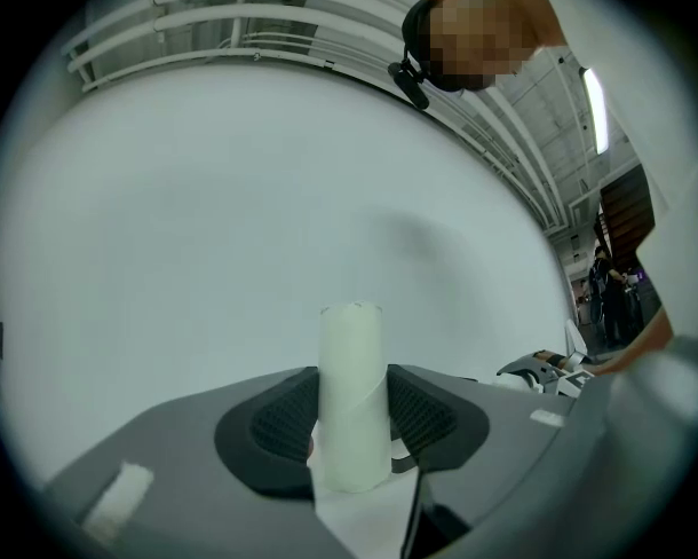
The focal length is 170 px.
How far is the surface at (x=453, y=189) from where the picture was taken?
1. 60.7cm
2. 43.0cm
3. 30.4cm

1

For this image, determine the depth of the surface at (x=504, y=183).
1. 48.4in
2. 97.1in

1

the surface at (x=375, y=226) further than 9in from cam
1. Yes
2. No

1

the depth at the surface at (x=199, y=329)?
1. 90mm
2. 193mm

2

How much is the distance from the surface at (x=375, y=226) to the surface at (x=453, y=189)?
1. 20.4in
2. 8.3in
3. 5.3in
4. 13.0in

1

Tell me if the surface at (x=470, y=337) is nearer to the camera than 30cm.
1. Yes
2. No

2

